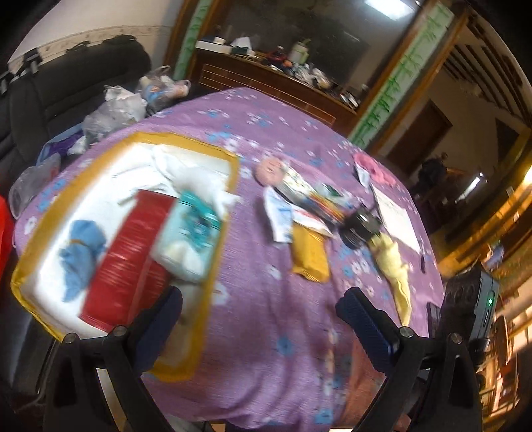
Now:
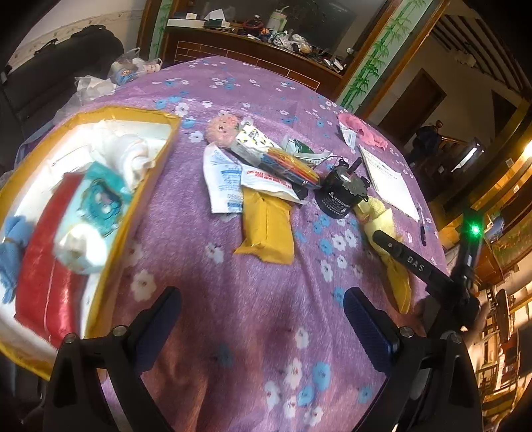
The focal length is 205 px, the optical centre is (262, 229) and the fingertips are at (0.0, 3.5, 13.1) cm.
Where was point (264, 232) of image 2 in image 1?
[311, 258]
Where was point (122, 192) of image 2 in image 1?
[210, 218]
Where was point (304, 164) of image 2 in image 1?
[333, 205]
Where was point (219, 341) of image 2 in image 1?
[280, 337]
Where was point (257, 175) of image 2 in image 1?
[302, 214]
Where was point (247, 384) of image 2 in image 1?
[299, 368]
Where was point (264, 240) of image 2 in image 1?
[311, 264]
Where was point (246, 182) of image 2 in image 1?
[296, 219]
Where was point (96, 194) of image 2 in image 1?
[191, 217]
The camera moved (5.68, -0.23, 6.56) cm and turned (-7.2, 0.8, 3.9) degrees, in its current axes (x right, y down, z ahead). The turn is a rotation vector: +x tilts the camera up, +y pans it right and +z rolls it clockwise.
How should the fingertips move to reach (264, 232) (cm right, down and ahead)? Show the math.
Match in image 1: (311, 258)
Lens distortion: small
Corrected for the turn = (311, 258) rotated by (7.2, -0.8, -3.9) degrees = (309, 229)
Shift in x = 309 - 264 = 45 px
Pixels from centre = 309 - 262 = 47 px
Depth = (focal length · move right - pixels from centre · move ahead) / shift = (205 · 5.68 - 47 · 6.56) / 45 = (1164.4 - 308.32) / 45 = 856.08 / 45 = 19.0 cm
Right of the camera = (x - centre x) · depth / focal length = (264 - 262) · 19.0 / 205 = 0.2 cm
Down from the camera = (y - centre y) · depth / focal length = (232 - 229) · 19.0 / 205 = 0.3 cm
From the fingertips = (right, down, depth) - fingertips = (0.2, 0.3, 19.0) - (0.0, 3.5, 13.1) = (0.2, -3.2, 5.9) cm
Between the fingers? no
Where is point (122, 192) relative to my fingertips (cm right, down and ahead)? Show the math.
Match in image 1: (210, 218)
Lens distortion: too large to triangulate
Depth ≈ 13.5 cm
Right of the camera ≈ -11.3 cm
Down from the camera ≈ -3.0 cm
From the fingertips = (right, down, depth) - fingertips = (-11.3, -3.0, 13.5) - (0.0, 3.5, 13.1) = (-11.3, -6.5, 0.4) cm
Between the fingers? no
